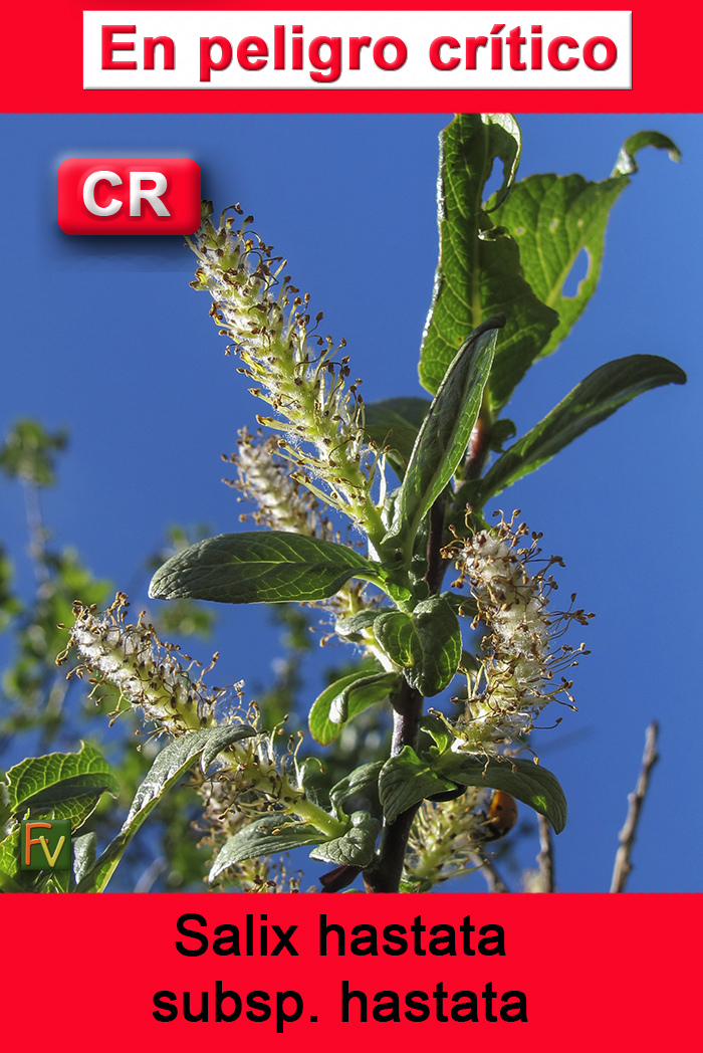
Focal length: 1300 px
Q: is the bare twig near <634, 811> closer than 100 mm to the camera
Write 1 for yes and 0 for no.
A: 0
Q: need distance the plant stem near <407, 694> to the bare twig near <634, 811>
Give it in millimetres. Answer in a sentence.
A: The estimated distance from the bare twig near <634, 811> to the plant stem near <407, 694> is 82 mm.
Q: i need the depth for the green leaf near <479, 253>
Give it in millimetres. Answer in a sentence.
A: The range from the camera to the green leaf near <479, 253> is 189 mm.
